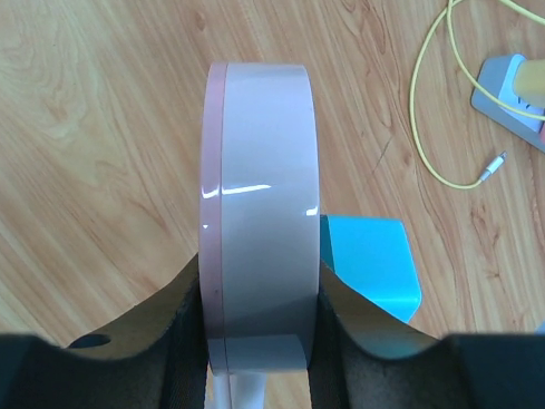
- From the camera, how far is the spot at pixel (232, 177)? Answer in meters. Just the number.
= 0.098
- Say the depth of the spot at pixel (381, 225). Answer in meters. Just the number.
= 0.173
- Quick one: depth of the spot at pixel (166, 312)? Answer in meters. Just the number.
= 0.089
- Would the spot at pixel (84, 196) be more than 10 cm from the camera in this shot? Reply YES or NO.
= YES
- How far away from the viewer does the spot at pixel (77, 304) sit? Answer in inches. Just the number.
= 9.2
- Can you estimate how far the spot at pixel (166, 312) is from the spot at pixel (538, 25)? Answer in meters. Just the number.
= 0.418
